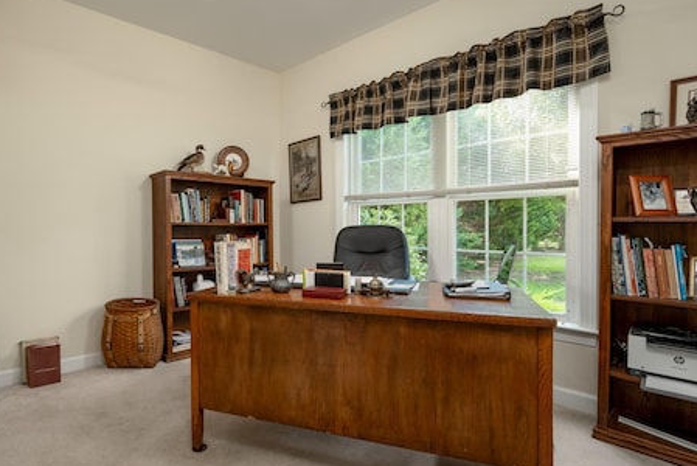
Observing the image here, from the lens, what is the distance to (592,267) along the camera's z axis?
7.83 feet

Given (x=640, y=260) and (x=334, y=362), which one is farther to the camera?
(x=640, y=260)

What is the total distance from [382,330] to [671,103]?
1.88 metres

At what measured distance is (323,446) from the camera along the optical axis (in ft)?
5.92

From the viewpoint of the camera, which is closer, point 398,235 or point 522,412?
point 522,412

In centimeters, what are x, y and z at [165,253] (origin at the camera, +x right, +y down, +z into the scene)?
(-148, 17, 281)

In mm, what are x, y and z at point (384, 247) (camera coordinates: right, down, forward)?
(214, 105, 2718)

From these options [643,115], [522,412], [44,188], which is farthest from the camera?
[44,188]

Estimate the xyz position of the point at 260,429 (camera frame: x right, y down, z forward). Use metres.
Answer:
(-0.48, 1.02, 1.92)

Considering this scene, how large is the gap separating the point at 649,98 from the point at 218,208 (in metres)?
3.03

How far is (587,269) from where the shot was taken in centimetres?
240

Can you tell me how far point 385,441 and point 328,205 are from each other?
2423 millimetres

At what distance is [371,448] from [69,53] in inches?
129

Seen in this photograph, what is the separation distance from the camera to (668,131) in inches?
74.6

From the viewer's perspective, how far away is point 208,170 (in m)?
3.44

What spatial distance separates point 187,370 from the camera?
2.68 metres

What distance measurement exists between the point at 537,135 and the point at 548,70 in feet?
1.25

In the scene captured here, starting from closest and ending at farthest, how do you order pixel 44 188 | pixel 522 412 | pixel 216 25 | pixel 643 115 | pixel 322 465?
pixel 522 412, pixel 322 465, pixel 643 115, pixel 44 188, pixel 216 25

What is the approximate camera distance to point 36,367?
2198mm

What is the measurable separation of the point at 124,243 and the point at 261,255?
1.22 metres

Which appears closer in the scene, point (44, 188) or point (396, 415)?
point (396, 415)

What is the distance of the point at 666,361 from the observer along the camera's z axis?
1955 millimetres

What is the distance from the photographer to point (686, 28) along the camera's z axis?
2.13 m
